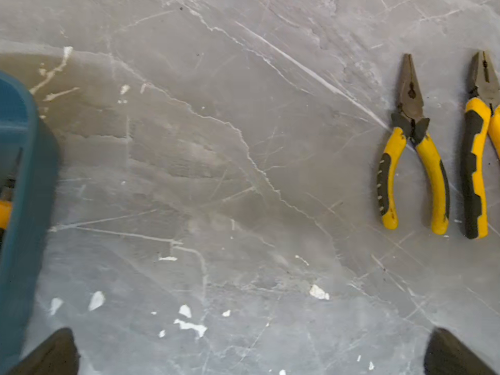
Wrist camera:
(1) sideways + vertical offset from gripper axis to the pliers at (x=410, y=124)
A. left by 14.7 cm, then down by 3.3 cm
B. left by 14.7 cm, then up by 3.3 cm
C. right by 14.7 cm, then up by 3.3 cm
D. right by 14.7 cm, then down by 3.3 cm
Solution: D
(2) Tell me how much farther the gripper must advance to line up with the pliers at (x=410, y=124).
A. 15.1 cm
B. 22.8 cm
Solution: B
